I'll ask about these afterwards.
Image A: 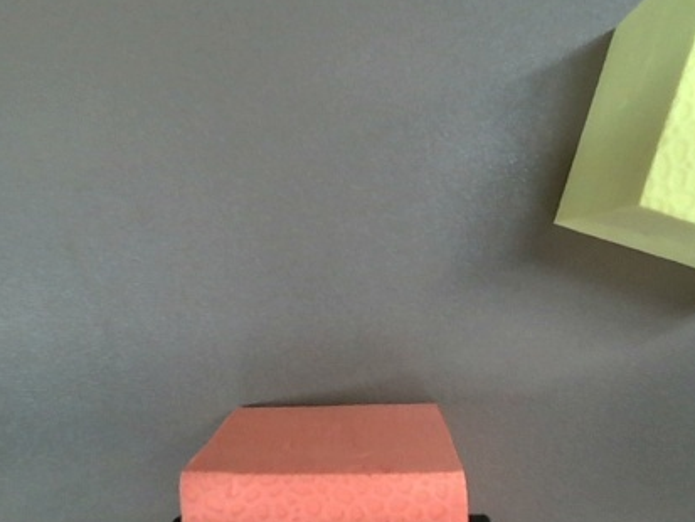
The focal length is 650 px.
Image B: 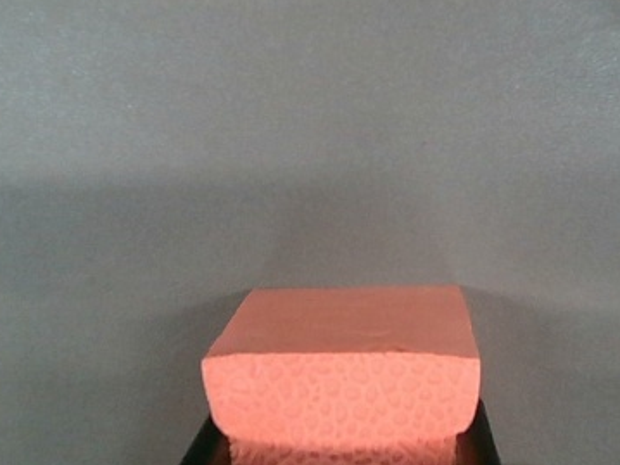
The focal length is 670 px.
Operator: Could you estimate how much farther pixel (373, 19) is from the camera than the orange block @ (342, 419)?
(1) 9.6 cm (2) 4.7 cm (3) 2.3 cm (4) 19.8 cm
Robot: (2)
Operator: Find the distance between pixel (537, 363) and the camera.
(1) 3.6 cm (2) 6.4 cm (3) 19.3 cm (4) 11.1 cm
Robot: (3)
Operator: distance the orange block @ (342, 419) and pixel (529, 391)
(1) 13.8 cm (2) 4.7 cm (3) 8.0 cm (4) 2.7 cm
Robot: (3)
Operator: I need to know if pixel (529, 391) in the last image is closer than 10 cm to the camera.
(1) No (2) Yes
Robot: (1)
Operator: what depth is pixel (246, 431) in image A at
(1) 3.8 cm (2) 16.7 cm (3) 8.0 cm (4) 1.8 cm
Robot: (2)
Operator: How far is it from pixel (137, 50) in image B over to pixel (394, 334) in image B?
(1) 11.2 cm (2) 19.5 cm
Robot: (1)
